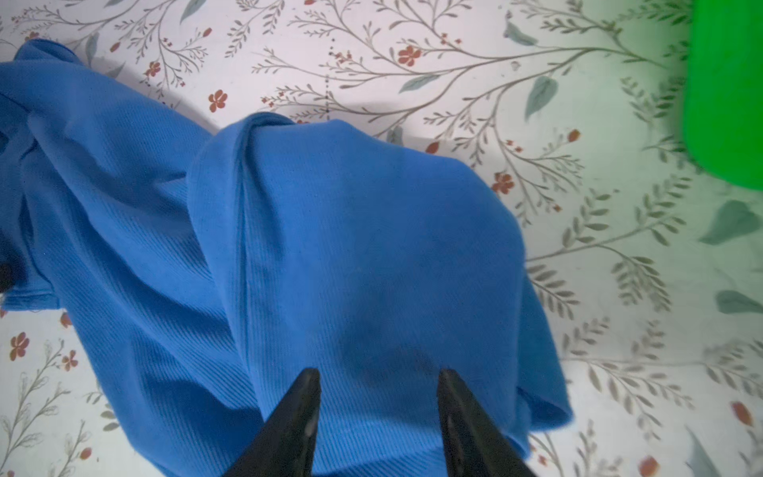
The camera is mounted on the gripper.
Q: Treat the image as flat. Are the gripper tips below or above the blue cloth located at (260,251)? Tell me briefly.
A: The gripper tips appear below the blue cloth located at (260,251) in the image.
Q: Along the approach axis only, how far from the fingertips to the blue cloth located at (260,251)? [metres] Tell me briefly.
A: It's 0.045 metres.
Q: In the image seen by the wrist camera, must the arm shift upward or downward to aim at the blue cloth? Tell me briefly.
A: Up.
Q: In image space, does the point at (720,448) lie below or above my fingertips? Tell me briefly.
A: The point at (720,448) appears below the fingertips in the picture.
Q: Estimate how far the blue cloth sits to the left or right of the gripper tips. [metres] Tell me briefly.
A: Approximately 0.053 metres to the left.
